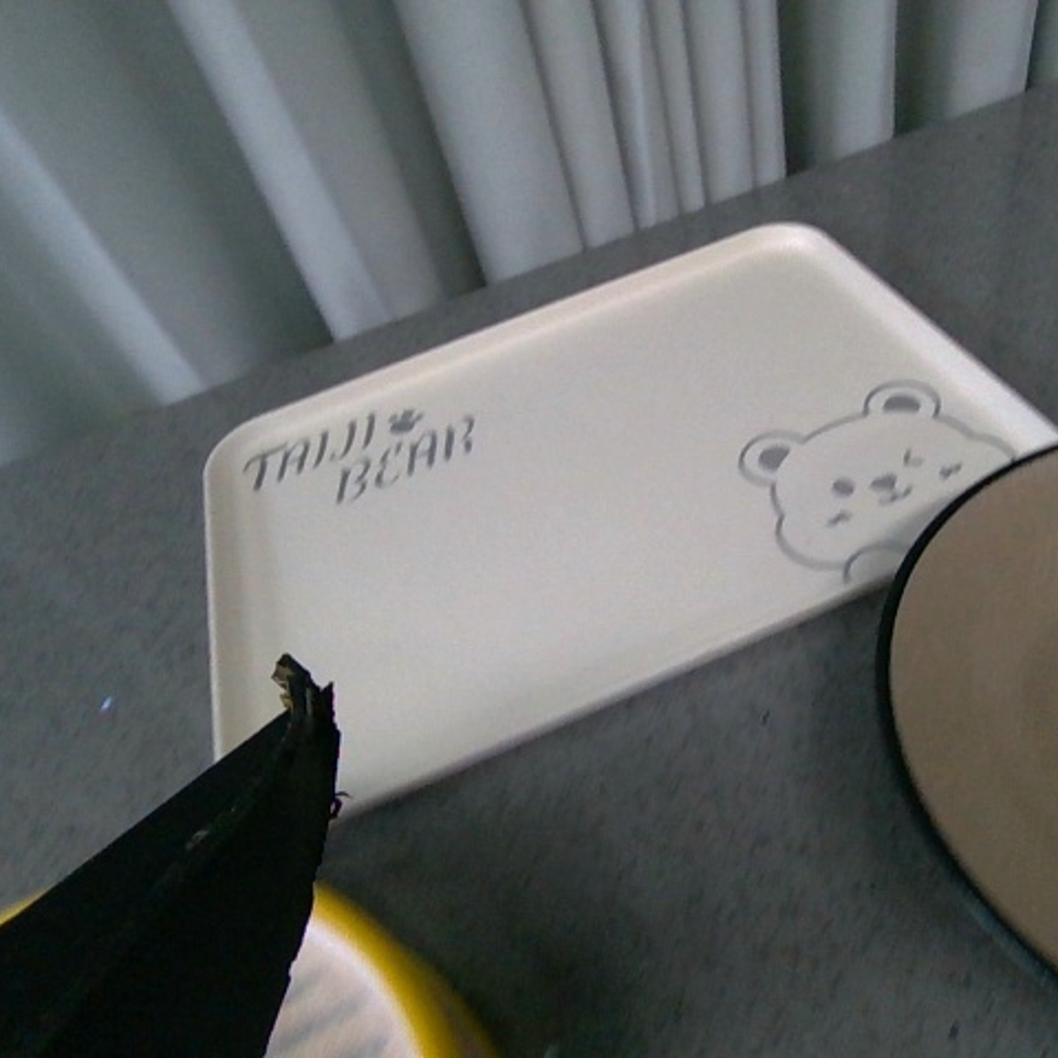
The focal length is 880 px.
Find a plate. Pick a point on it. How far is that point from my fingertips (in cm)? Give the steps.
Where the fingertips would meet: pixel (689, 727), depth: about 10.2 cm
Plate: pixel (552, 512), depth: about 43.0 cm
Forward = object depth - fingertip depth = 43.0 - 10.2 = 32.8 cm
Right of the fingertips: about -3.8 cm
Down from the fingertips: about -3.6 cm
Distance = sqrt(forward^2 + right^2 + down^2) = sqrt(32.8^2 + (-3.8)^2 + (-3.6)^2) = 33.2 cm
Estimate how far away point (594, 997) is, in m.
0.275
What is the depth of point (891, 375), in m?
0.451
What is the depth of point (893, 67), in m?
0.592
